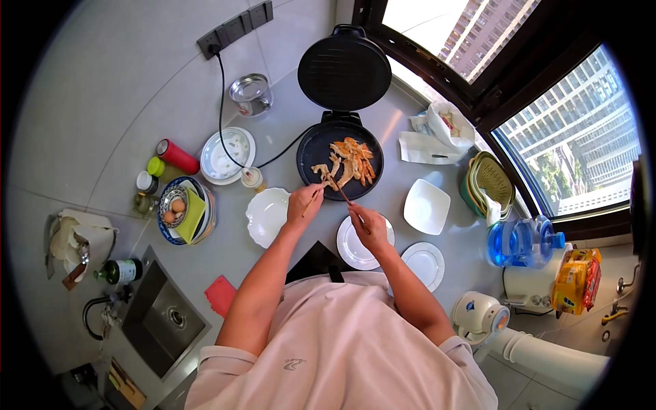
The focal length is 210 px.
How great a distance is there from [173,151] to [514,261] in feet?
4.271

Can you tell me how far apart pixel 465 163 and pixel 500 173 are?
166 millimetres

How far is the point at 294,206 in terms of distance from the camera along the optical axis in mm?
513

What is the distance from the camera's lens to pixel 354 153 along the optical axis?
0.670m

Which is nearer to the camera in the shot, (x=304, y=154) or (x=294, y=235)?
(x=294, y=235)

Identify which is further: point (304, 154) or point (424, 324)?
point (304, 154)

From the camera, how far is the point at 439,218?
0.629 m

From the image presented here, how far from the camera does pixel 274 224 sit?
0.641 m

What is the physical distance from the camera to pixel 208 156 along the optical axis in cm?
65.6

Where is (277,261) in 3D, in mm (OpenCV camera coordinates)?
(-105, 114, 425)

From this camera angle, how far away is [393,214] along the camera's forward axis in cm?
68.4

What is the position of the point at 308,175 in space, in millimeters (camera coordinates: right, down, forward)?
(-58, -102, 666)

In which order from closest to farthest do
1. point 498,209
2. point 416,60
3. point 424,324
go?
point 424,324
point 498,209
point 416,60

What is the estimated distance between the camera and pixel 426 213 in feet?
2.092

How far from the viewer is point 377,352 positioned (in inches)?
9.70

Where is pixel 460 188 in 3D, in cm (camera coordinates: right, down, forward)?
(52.2, -7.3, 69.6)

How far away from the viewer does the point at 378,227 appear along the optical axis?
0.504 metres

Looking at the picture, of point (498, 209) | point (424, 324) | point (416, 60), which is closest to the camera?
point (424, 324)

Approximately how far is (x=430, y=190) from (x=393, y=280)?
0.339m

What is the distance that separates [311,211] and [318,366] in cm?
36.0

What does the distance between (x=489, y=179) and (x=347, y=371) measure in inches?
33.16

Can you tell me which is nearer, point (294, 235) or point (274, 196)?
point (294, 235)

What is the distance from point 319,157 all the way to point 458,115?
0.550 m
